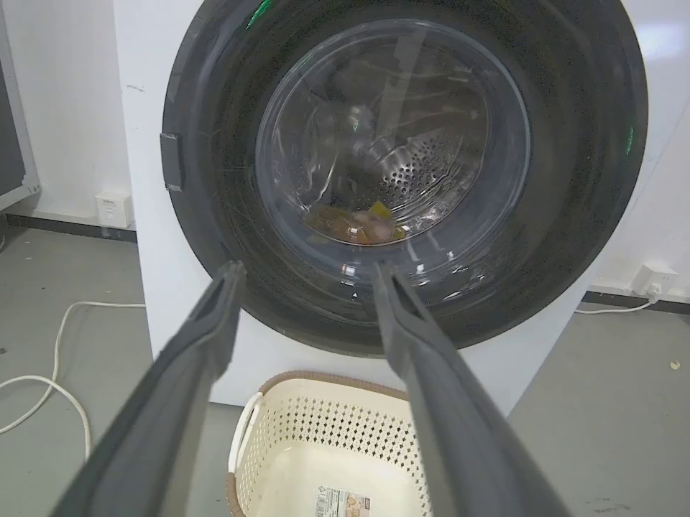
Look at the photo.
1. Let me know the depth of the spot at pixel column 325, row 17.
32.5 centimeters
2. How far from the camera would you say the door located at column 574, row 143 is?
36.8 centimeters
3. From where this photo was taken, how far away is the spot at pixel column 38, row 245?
98.8 centimeters
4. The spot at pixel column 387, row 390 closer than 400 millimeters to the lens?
No
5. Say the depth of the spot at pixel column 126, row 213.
100.9 centimeters
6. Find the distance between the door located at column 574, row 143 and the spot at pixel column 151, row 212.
48.8 centimeters
